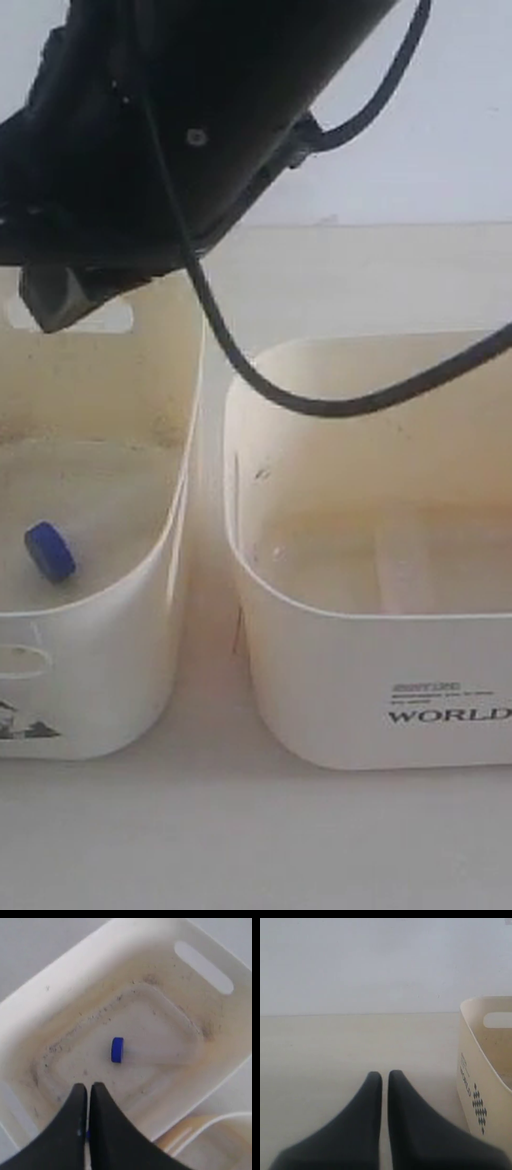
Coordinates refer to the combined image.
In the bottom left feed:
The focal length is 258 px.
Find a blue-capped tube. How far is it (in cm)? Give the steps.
Position in the image: (117, 1050)
Edge pixels: (111, 1049), (200, 1057)
Size in the image = √((200 − 111)² + (1057 − 1049)²) = 89 px
Physical size ≈ 11.4 cm
Distance from the camera = focal length × physical size ÷ size in the image = 258 × 11.4 ÷ 89 = 33.0 cm
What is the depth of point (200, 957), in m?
0.255
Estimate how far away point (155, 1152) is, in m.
0.067
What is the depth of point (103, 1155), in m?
0.067
